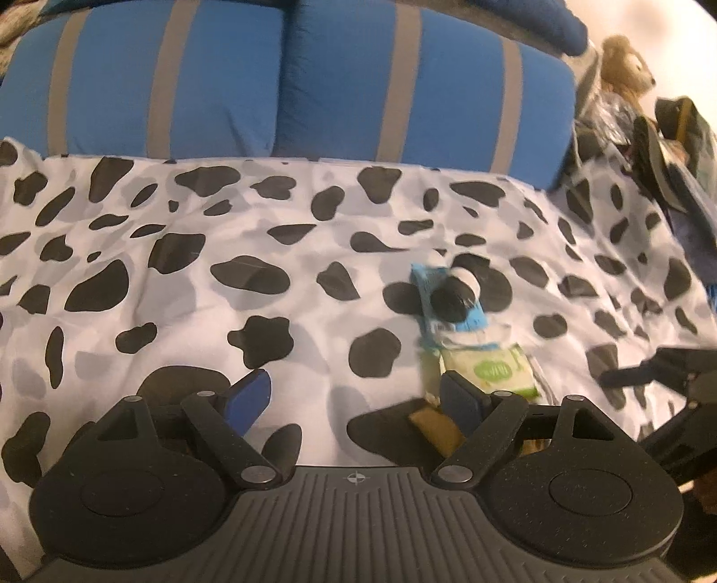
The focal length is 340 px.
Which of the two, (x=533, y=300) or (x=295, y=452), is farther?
(x=533, y=300)

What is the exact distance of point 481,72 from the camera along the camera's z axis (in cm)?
46.3

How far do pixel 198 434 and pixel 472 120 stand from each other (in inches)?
24.11

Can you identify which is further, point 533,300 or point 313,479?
point 533,300

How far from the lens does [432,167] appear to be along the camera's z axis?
21.90 inches

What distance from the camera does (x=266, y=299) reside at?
32.8cm

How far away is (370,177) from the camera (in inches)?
20.65

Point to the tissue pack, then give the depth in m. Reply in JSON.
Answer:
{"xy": [489, 370], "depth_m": 0.281}

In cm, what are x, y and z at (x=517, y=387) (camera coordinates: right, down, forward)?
(14.9, 8.1, 27.1)

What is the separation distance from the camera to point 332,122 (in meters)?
0.493

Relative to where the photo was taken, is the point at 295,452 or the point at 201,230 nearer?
the point at 295,452

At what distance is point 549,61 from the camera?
46.8 cm

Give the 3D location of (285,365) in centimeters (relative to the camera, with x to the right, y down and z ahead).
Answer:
(-5.8, 5.6, 27.3)

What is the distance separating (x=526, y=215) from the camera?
1.659 ft

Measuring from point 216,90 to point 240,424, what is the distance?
0.516 metres

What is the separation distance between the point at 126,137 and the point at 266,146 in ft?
0.813

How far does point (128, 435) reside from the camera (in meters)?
0.070

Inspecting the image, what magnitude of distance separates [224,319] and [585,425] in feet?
0.976
